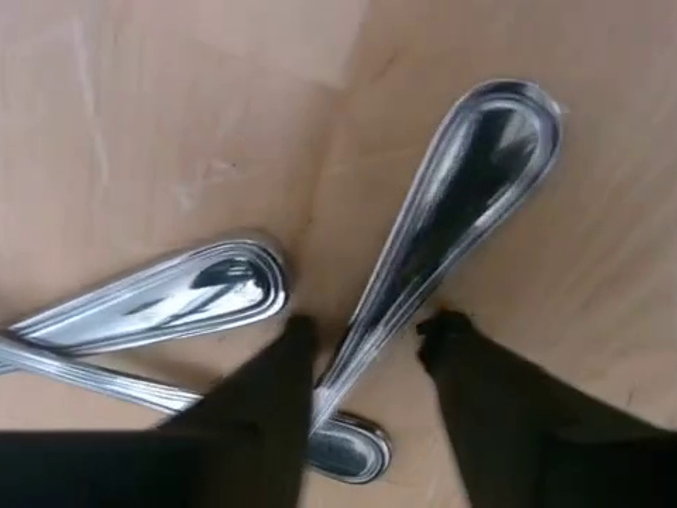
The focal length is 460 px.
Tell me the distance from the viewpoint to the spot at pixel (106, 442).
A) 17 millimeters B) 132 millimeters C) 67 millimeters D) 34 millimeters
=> D
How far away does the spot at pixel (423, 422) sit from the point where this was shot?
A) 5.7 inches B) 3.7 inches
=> B
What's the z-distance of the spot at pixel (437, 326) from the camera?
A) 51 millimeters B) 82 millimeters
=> B
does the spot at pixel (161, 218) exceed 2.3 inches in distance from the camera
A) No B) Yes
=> B
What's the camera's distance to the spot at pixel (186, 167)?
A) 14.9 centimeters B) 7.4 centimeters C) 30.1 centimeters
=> B
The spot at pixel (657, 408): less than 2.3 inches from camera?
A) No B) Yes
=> A
